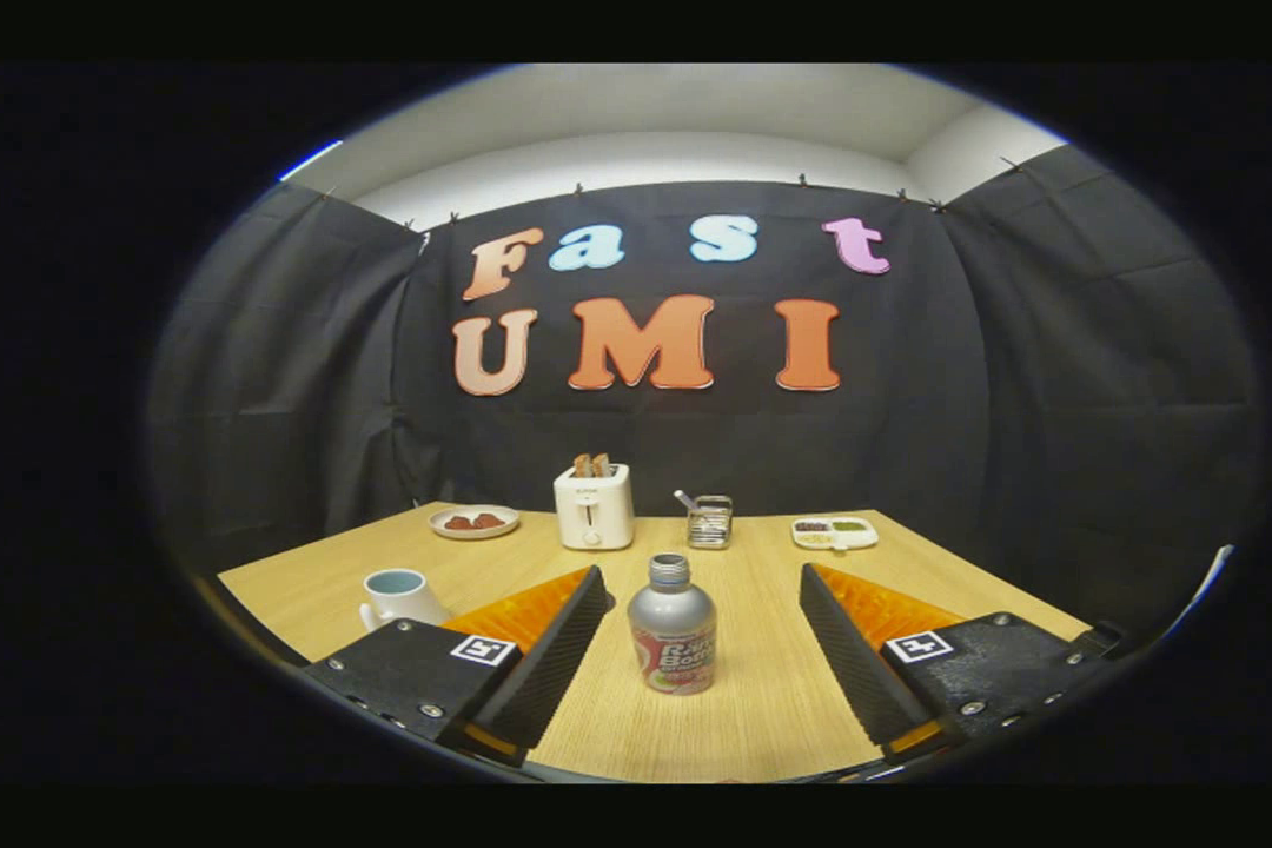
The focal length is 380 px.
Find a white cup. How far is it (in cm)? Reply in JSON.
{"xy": [399, 596], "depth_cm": 26.8}
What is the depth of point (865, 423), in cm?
92.7
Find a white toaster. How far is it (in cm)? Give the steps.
Position in the image: (594, 507)
Endpoints: (555, 512), (632, 504)
Apparent span = sqrt((632 - 555)^2 + (512 - 504)^2) = 77 px
Physical span ≈ 15.5 cm
Depth = focal length * physical span / apparent span = 380 * 15.5 / 77 = 76.5 cm
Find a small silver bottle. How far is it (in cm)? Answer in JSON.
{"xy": [671, 628], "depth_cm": 27.3}
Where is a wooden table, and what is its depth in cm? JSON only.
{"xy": [753, 707], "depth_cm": 26.2}
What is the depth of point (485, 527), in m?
0.760
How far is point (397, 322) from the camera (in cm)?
92.8
